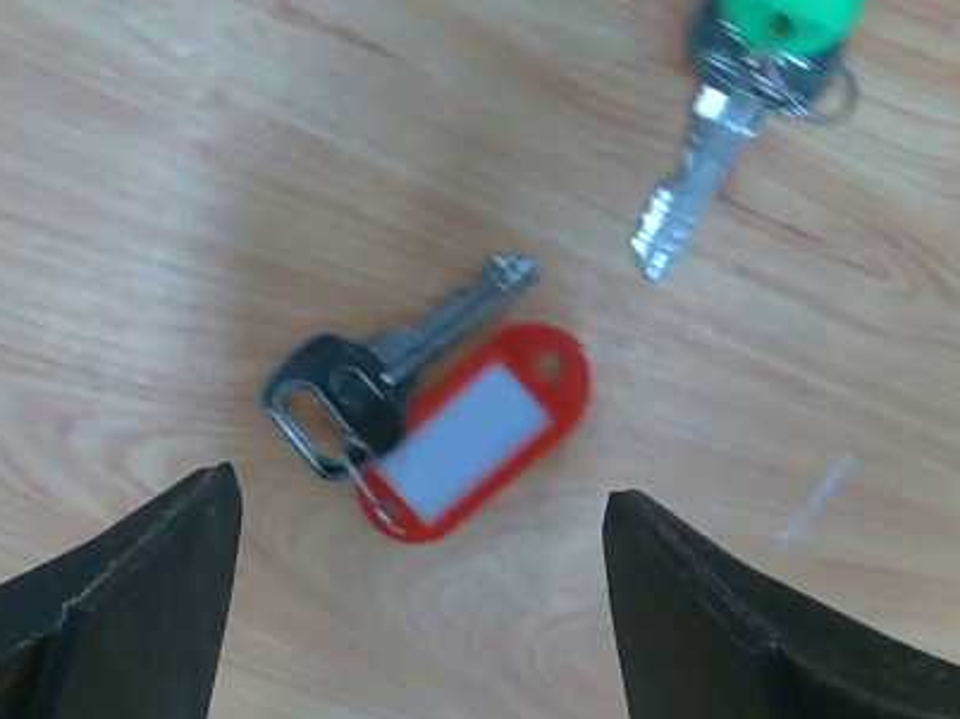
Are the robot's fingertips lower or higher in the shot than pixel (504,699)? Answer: Higher.
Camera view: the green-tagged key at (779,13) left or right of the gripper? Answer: Right.
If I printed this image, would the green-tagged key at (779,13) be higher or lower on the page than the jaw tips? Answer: Higher.
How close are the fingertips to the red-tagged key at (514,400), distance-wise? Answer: 0.029 m.
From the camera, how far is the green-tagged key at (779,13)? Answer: 0.146 m.
